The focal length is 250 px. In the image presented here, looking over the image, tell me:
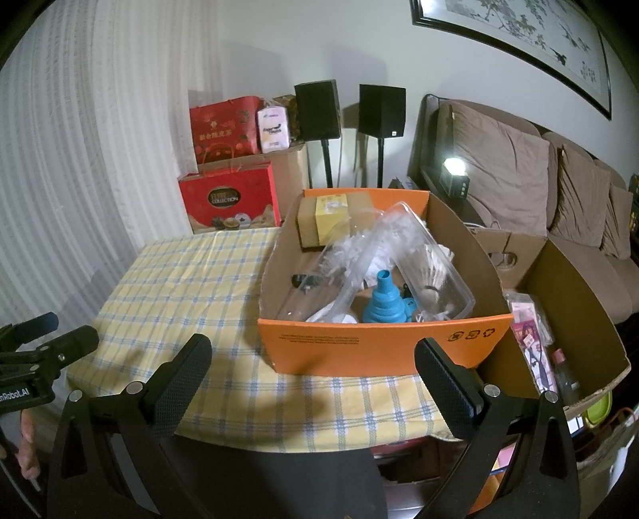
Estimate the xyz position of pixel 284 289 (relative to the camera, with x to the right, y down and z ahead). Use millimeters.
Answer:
(-37, 30, 307)

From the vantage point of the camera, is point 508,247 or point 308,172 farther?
point 308,172

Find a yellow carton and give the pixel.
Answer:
(331,215)

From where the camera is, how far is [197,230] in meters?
0.81

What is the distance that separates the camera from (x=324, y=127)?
0.77 m

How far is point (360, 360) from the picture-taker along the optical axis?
0.705 feet

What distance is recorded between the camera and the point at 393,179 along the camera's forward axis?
1117 millimetres

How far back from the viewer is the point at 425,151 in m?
0.96

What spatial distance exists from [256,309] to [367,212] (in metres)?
0.21

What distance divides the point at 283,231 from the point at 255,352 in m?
0.15

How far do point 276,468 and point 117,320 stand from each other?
0.34 metres

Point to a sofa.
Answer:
(519,171)

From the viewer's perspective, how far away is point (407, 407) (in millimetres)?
203

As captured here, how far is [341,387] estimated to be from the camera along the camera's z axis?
23.0 cm

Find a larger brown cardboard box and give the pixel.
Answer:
[566, 303]

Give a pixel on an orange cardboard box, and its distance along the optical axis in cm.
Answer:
(383,347), 19.8 cm

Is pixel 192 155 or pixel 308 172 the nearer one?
pixel 192 155

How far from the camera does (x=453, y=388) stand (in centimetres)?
6.5

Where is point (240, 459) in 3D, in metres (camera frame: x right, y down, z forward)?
(-0.074, 0.195, 0.183)

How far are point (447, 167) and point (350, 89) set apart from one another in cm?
60.9

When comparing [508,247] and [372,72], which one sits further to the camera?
[372,72]

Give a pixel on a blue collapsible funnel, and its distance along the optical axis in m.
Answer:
[385,300], 0.258 m
